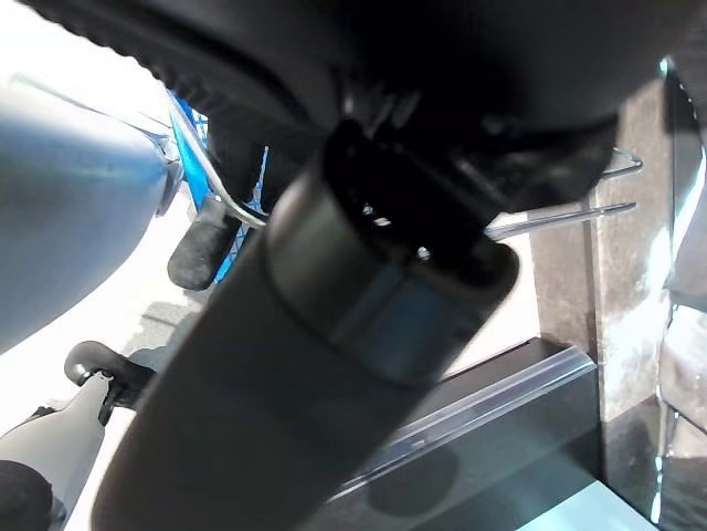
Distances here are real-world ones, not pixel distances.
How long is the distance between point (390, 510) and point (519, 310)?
45.1 centimetres

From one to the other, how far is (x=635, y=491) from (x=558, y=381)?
431mm

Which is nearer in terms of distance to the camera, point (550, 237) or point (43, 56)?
point (43, 56)

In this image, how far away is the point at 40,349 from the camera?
470 millimetres

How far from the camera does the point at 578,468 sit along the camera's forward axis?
0.66 m

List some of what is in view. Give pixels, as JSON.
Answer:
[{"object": "wire handle", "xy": [224, 196]}]

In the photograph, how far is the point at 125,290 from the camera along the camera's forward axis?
482 millimetres

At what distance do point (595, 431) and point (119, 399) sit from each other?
0.83 metres

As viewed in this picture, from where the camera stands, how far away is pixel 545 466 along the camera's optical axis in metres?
0.62

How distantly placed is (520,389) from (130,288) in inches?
25.37

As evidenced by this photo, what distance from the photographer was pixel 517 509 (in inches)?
24.73

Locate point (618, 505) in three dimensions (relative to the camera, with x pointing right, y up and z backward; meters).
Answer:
(0.507, -0.445, -0.639)

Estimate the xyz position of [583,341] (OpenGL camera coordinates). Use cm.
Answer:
(42.2, -11.9, -62.5)

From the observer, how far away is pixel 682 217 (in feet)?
1.86

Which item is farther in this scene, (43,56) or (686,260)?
(686,260)

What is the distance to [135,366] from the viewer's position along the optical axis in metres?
0.51

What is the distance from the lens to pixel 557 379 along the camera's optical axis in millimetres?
584
